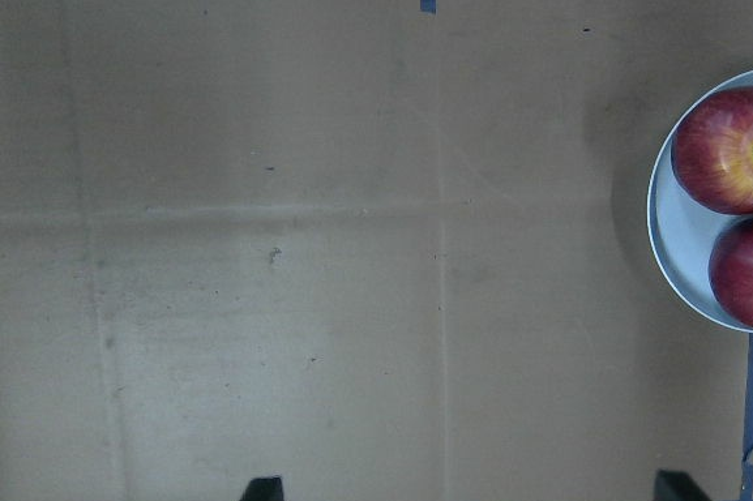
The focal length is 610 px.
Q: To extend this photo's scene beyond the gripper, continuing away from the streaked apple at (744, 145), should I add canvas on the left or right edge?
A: left
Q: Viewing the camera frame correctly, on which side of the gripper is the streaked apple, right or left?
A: right
